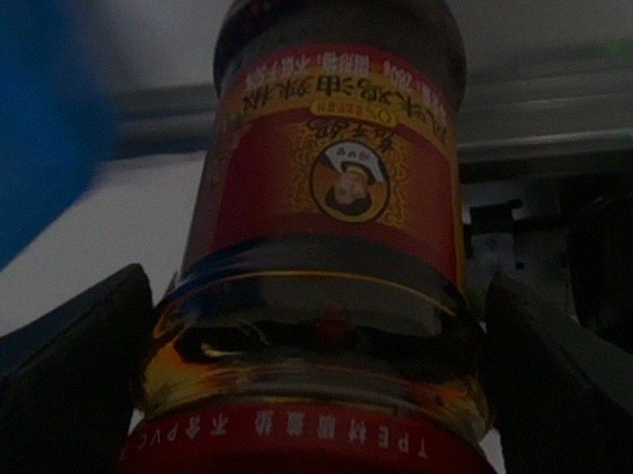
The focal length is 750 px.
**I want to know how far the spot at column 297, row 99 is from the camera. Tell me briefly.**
Maybe 14.8cm.

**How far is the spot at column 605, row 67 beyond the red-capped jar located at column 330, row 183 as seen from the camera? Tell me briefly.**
Looks like 11.4cm.

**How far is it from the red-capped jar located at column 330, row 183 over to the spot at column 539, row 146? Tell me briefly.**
16.4cm or so.

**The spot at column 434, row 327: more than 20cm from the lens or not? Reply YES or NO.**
NO

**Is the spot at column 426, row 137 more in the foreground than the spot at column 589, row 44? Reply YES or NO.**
YES

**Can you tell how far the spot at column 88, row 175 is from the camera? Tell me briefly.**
About 23.1cm from the camera.

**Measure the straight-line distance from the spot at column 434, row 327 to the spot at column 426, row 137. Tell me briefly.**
Around 4.7cm.

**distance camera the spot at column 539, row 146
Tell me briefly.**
Depth: 27.5cm.

